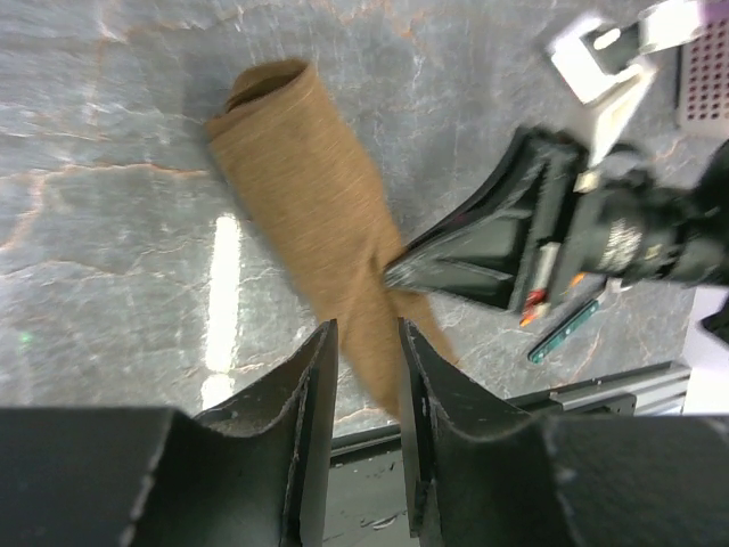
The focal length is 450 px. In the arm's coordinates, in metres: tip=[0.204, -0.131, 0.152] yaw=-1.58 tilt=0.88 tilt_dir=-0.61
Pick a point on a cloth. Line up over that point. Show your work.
Cloth: pixel (308, 181)
Where the gripper would land: (230, 269)
Offset right in the image: about 0.031 m
Offset up in the image: about 0.051 m
Image right, in the arm's axes = (cos(yaw), sin(yaw)) = (cos(-1.58), sin(-1.58)) = (-0.009, -1.000)
Image up, in the arm's axes = (-sin(yaw), cos(yaw)) = (1.000, -0.009)
Move = offset right * image right + offset up * image up = 0.031 * (-0.009, -1.000) + 0.051 * (1.000, -0.009) = (0.051, -0.031) m
Goal = tip + move = (0.204, -0.131) + (0.051, -0.031) = (0.255, -0.162) m
Distance to move = sqrt(0.051^2 + (-0.031)^2) = 0.060 m
Lined up already (within 0.02 m)? 0.060 >= 0.02, so no
